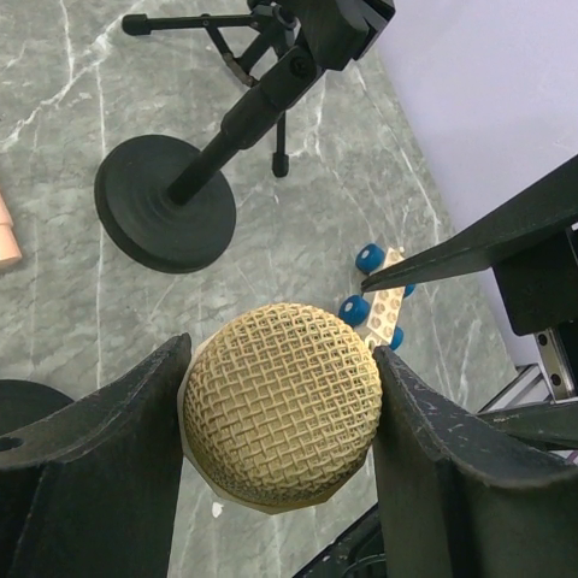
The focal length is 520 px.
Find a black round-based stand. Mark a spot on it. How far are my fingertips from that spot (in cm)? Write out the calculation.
Where the fingertips would meet: pixel (284, 353), depth: about 14.9 cm
Black round-based stand: pixel (174, 235), depth: about 38.0 cm
Forward = object depth - fingertip depth = 38.0 - 14.9 = 23.1 cm
Right of the fingertips: about -9.0 cm
Down from the fingertips: about -5.9 cm
Straight-line distance = sqrt(forward^2 + right^2 + down^2) = sqrt(23.1^2 + (-9.0)^2 + (-5.9)^2) = 25.5 cm
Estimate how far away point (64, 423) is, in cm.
8.6
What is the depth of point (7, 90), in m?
0.35
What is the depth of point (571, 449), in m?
0.20
